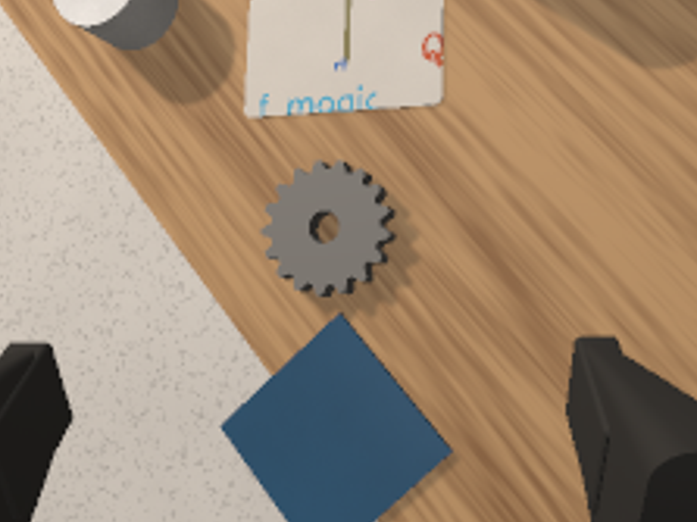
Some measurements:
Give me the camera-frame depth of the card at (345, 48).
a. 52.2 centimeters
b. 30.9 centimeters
b
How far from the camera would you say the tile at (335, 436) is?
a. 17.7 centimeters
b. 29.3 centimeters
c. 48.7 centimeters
b
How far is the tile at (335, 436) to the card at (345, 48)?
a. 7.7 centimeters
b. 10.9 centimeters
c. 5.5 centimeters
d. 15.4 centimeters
d
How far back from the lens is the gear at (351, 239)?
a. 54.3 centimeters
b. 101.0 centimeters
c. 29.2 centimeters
c
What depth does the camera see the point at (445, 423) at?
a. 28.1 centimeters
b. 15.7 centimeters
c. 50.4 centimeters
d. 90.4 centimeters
a
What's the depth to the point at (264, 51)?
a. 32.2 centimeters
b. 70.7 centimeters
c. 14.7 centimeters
a
